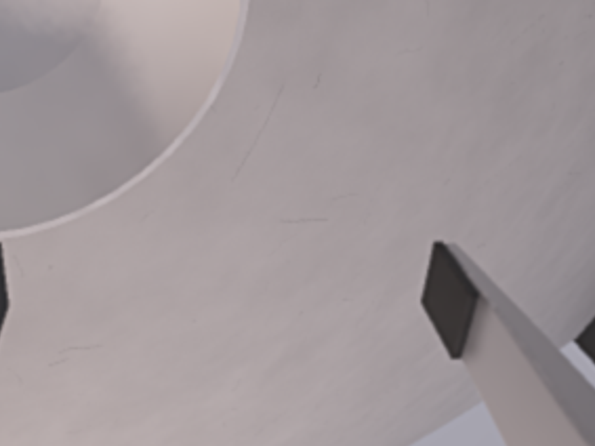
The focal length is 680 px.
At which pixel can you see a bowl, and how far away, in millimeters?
[15, 22], 181 millimeters

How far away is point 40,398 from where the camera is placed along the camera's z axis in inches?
13.43

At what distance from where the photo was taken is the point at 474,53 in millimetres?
366

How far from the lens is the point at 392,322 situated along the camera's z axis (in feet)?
1.953

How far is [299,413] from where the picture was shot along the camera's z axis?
24.58 inches

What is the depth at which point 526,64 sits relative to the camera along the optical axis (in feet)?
1.372
